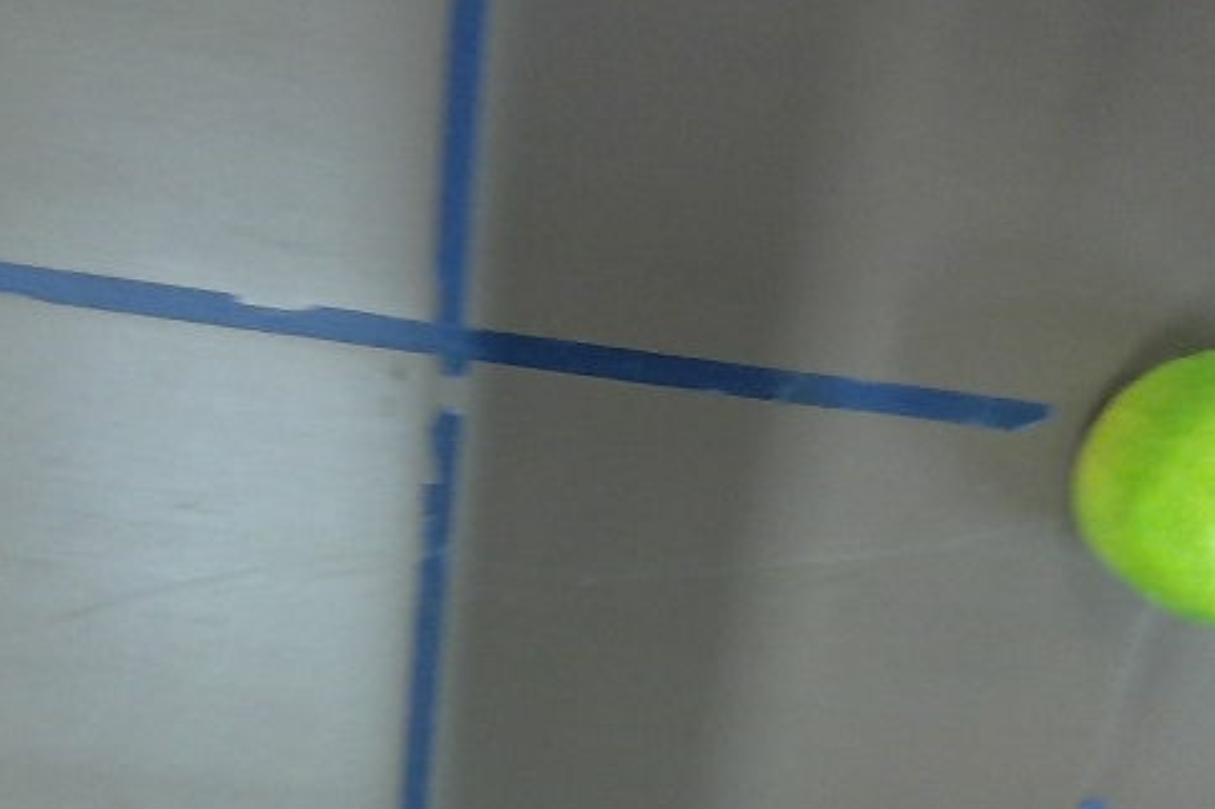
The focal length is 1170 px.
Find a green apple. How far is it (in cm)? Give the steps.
Pixel: (1198, 482)
Edge pixels: (1198, 354), (1198, 618)
Size in the image = 618 - 354 = 264 px
Real size ≈ 7.6 cm
Distance = focal length × real size / size in the image = 1170 × 7.6 / 264 = 33.7 cm
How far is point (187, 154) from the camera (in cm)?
33.4
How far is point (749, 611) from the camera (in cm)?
38.8
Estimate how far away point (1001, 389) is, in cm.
36.1
